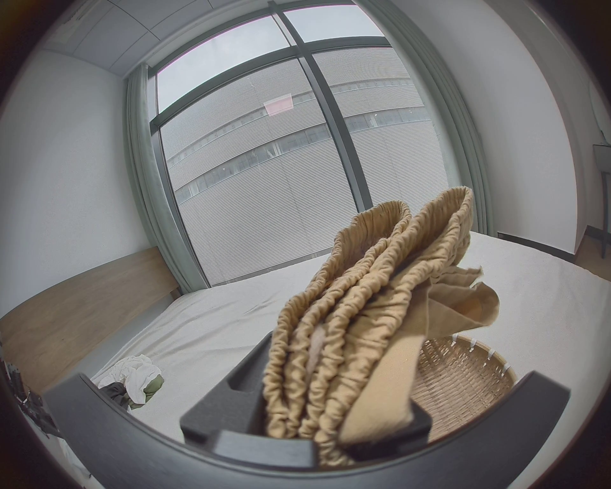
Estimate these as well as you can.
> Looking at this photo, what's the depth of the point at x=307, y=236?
120 centimeters.
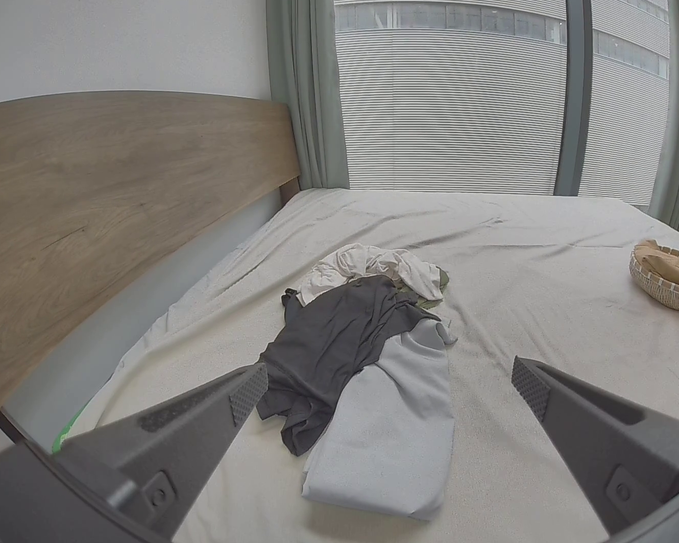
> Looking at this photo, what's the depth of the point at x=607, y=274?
49 centimeters.
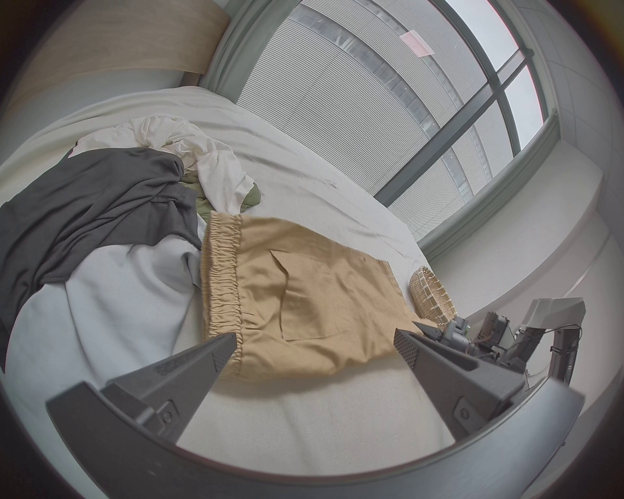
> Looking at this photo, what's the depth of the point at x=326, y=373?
16 centimeters.
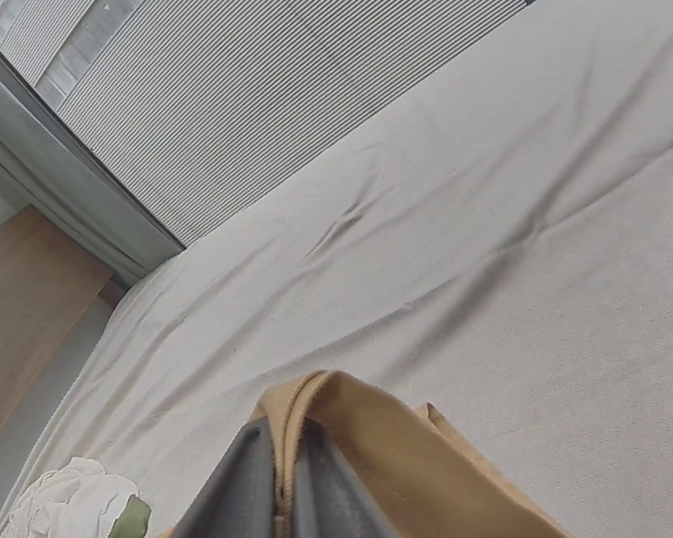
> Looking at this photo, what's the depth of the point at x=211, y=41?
93 centimeters.
